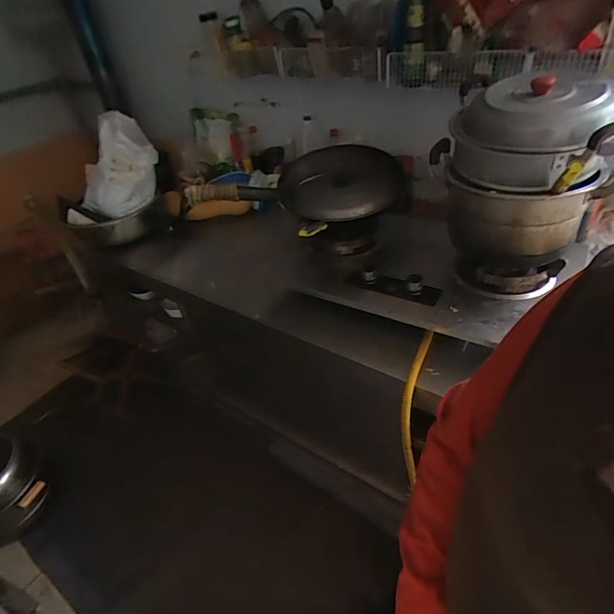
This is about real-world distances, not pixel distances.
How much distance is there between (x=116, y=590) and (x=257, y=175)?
5.215 ft

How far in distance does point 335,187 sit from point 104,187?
2.920 ft

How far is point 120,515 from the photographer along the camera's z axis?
149.0 centimetres

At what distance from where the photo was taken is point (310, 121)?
56.69 inches

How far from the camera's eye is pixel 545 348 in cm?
22.8

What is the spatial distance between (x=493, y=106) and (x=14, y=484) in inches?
72.52

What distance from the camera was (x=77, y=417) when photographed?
1646 mm

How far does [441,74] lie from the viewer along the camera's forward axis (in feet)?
3.391

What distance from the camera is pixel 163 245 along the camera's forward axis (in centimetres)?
153.1

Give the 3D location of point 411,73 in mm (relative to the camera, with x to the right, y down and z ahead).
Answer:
(292, -651, 1081)

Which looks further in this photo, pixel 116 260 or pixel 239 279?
pixel 116 260

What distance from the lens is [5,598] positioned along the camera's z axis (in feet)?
3.872

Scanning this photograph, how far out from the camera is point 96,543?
1.423 meters

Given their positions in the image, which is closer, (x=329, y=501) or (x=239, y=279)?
(x=239, y=279)

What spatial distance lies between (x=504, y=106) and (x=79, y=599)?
6.105ft

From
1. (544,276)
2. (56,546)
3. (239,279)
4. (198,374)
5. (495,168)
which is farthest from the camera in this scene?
(198,374)

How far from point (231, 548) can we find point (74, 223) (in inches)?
53.09

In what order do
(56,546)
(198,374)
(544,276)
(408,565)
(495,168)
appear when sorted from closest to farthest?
1. (408,565)
2. (495,168)
3. (544,276)
4. (56,546)
5. (198,374)

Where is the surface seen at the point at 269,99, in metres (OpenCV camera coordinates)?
(-0.153, -0.846, 1.586)

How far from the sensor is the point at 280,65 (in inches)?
55.23

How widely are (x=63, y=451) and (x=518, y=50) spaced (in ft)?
6.527

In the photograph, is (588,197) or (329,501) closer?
(588,197)

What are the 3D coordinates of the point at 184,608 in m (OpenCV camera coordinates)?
(-0.430, 1.055, 1.359)
